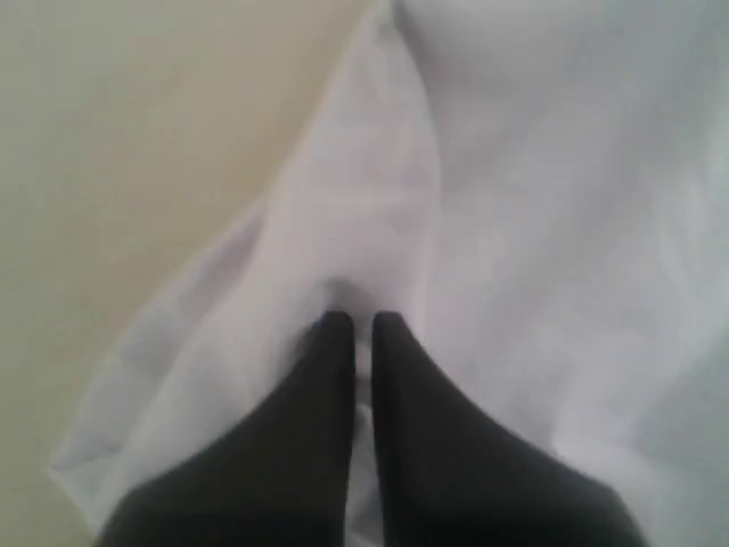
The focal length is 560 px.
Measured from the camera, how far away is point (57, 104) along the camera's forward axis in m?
0.148

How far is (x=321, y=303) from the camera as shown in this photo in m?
0.140

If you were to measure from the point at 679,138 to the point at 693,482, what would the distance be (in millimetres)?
89

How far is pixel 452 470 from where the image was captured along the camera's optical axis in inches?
2.49

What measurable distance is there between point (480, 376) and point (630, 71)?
0.300ft

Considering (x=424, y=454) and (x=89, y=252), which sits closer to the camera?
(x=424, y=454)

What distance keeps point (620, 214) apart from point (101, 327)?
5.40 inches

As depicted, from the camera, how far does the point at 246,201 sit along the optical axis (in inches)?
5.82

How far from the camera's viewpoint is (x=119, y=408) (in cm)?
13.9

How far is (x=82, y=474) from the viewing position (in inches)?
5.42

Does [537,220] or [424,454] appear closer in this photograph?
[424,454]

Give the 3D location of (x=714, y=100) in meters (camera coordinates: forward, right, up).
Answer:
(0.154, 0.096, 0.040)

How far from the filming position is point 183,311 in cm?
14.2

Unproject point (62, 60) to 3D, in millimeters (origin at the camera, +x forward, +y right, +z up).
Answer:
(149, -79, 49)

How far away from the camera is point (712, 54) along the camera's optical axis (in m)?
0.155

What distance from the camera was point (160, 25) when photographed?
0.151 m

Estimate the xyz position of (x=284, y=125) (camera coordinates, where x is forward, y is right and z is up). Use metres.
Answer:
(0.149, -0.021, 0.032)

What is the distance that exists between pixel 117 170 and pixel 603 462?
0.145 m

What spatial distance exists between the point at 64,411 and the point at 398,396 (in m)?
0.096

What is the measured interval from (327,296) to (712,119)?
11.5cm
